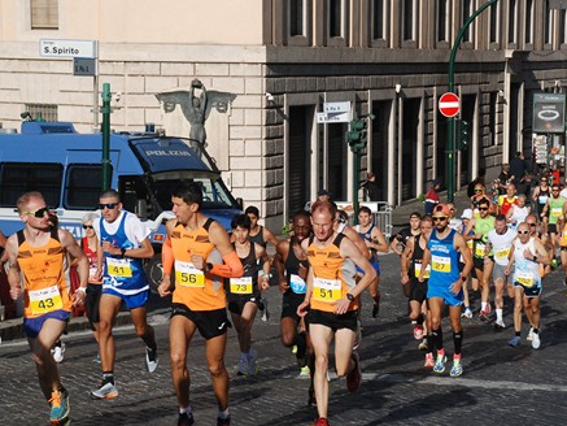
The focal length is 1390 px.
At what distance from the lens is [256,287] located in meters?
14.3

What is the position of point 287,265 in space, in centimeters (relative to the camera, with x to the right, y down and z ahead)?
(4, 53, 1414)

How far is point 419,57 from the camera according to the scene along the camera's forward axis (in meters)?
40.7

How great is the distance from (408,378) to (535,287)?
3353 millimetres

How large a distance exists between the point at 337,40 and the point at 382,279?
1192 centimetres

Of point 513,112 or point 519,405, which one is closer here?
point 519,405

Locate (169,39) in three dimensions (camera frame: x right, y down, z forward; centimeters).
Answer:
(-256, -388, 3134)

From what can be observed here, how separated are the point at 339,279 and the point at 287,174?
2157 centimetres

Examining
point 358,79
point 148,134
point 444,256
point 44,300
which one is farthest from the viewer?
point 358,79

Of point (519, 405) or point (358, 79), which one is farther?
point (358, 79)

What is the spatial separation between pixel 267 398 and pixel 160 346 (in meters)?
3.83

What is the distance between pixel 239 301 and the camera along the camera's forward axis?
14.1 m

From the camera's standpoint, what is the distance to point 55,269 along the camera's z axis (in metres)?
11.3

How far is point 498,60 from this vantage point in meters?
48.2

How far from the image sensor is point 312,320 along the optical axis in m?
11.2

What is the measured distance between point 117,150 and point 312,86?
447 inches

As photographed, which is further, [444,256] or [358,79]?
[358,79]

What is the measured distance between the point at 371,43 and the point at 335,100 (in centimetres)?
331

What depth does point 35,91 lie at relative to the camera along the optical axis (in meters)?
33.2

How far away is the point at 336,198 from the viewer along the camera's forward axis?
36.5 metres

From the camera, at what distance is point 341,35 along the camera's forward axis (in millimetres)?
35477

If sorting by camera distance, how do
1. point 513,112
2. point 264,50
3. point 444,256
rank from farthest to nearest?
point 513,112 → point 264,50 → point 444,256

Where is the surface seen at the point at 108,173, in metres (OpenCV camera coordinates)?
(-2.63, -0.59, 20.99)
